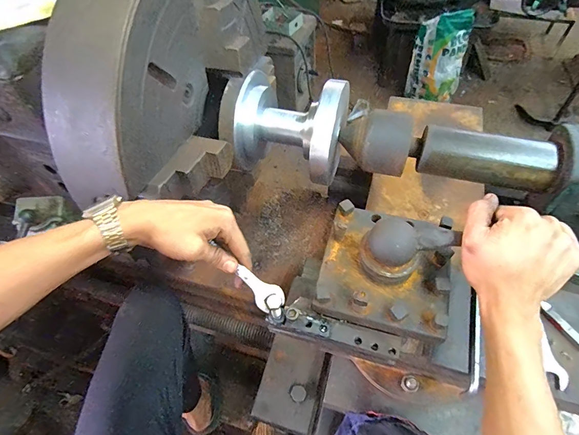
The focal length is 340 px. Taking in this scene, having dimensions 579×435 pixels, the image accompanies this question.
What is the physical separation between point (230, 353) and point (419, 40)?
75.47 inches

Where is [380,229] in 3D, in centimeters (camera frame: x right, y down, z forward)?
(9.2, 1.2, 34.3)

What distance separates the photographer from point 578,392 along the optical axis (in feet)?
1.231

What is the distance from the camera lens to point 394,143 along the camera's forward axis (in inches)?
19.67

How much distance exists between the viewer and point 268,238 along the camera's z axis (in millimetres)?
847

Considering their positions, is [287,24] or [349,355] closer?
[349,355]

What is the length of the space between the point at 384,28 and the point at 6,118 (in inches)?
88.30

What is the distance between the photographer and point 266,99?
1.844ft

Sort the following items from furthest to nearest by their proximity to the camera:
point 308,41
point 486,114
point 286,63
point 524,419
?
point 486,114, point 308,41, point 286,63, point 524,419

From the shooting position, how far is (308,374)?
0.529 m

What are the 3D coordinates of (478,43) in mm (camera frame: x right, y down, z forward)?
(1181, -1088, 2124)

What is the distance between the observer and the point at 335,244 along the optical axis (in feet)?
1.314

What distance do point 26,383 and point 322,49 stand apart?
2.293 m

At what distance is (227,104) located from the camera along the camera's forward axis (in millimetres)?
517

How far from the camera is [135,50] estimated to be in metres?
0.382

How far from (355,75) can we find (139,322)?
2.276m

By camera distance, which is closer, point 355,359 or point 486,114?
point 355,359

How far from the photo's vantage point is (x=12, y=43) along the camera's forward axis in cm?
43.7

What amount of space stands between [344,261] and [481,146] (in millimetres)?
271

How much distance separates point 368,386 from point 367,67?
2304 millimetres

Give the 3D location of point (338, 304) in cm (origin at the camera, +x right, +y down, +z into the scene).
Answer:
(5.2, 9.2, 35.9)

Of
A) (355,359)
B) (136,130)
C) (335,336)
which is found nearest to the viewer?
(335,336)

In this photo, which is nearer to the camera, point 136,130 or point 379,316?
point 379,316
